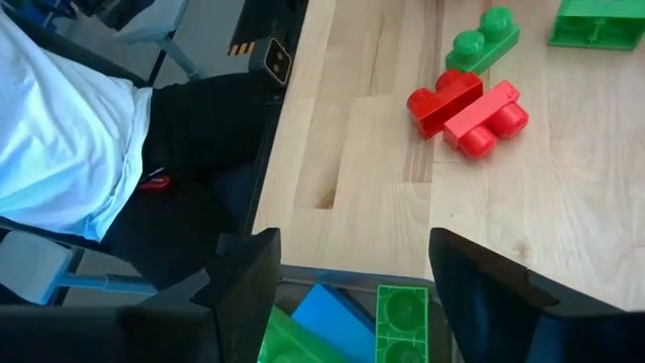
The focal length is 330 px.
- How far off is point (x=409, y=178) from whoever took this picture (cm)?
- 31.2 cm
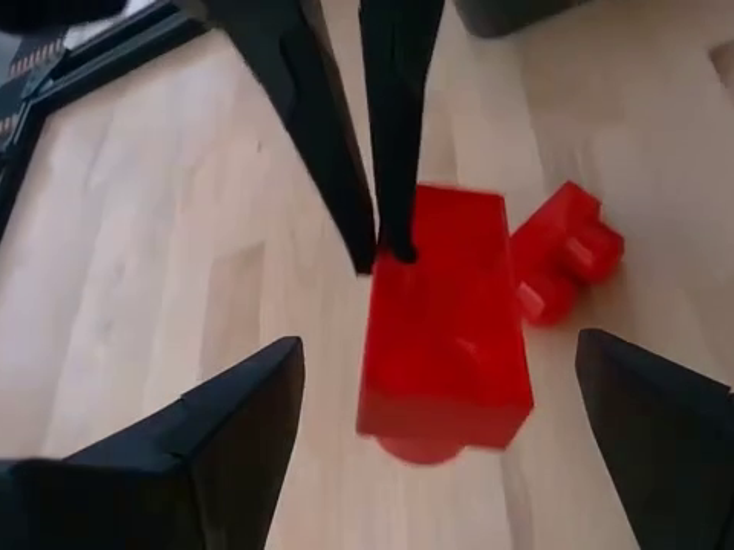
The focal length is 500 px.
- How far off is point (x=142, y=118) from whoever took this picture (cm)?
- 50.2 cm
